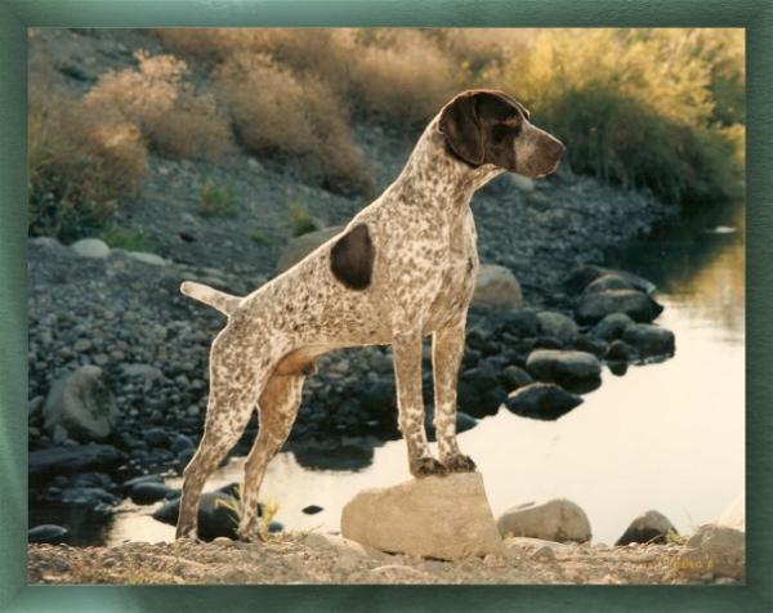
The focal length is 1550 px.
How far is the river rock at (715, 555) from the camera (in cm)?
563.7
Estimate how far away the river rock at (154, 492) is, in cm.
771.9
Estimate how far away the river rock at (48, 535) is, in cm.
721.9
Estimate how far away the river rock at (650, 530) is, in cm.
694.1
